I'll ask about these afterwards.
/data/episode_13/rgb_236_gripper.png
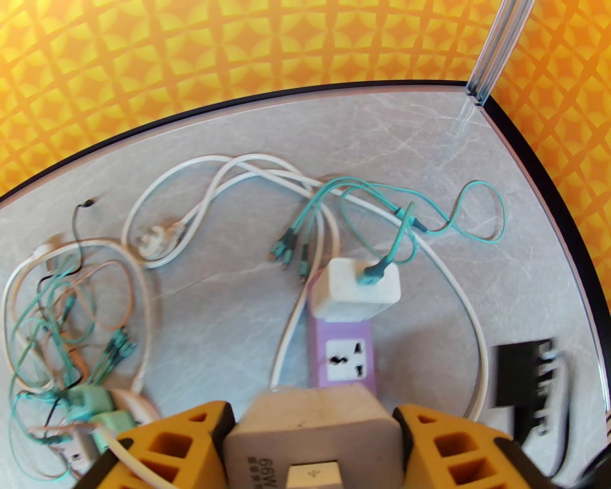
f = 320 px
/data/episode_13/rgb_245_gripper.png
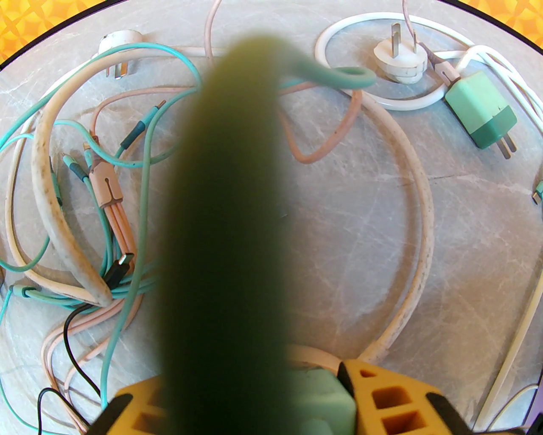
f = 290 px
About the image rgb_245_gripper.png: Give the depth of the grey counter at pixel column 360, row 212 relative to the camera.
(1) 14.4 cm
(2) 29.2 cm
(1) 14.4 cm

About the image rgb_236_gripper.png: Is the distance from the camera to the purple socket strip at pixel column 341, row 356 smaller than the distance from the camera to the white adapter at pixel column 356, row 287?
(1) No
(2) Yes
(1) No

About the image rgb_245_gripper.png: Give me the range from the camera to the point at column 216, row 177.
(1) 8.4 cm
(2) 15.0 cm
(2) 15.0 cm

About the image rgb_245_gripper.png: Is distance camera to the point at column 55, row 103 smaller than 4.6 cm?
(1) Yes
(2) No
(2) No

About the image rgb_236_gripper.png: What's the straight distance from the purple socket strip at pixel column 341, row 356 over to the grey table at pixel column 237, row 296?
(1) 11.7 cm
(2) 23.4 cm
(1) 11.7 cm

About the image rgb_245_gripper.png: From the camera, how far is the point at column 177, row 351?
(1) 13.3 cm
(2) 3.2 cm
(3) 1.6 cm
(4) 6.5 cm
(1) 13.3 cm

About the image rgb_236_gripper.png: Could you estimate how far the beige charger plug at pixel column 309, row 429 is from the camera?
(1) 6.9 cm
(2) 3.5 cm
(1) 6.9 cm

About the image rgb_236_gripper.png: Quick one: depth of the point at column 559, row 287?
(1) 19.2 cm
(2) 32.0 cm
(2) 32.0 cm

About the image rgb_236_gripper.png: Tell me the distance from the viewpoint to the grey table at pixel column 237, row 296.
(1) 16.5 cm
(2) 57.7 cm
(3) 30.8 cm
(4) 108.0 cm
(3) 30.8 cm

